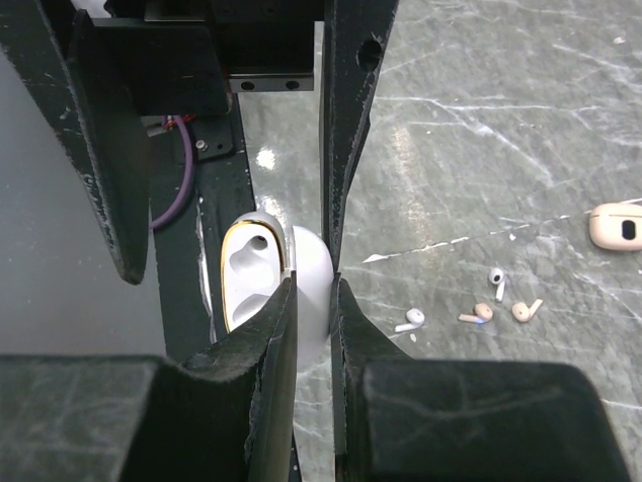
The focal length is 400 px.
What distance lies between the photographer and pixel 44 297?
45.2 cm

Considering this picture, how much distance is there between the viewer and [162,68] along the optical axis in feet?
0.503

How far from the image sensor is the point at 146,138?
0.170m

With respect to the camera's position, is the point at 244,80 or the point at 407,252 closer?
the point at 244,80

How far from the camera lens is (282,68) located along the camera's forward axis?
17.3cm

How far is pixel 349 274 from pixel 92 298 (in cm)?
28.6

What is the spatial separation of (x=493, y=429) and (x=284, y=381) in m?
0.072

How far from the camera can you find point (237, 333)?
9.2 centimetres

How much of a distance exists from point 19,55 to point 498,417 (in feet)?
0.482

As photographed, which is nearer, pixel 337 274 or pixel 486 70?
pixel 337 274

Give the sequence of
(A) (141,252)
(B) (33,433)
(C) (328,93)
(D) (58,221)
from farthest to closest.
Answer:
1. (D) (58,221)
2. (A) (141,252)
3. (C) (328,93)
4. (B) (33,433)

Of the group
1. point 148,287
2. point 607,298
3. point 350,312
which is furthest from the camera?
point 148,287

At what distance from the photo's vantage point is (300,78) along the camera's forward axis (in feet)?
0.577

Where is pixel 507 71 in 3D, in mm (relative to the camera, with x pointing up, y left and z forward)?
(190, -209, 436)

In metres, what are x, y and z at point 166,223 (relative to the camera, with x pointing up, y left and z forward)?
(0.020, 0.173, 0.448)

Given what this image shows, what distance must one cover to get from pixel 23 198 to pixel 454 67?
53.4 centimetres

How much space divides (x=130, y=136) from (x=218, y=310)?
0.291 meters

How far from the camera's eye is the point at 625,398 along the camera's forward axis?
1.154 feet

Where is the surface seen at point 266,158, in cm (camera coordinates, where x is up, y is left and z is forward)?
(9.4, 6.2, 45.5)

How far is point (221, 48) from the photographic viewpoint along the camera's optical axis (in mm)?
160

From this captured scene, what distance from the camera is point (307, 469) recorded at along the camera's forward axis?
0.377m

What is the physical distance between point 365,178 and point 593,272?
9.65 inches
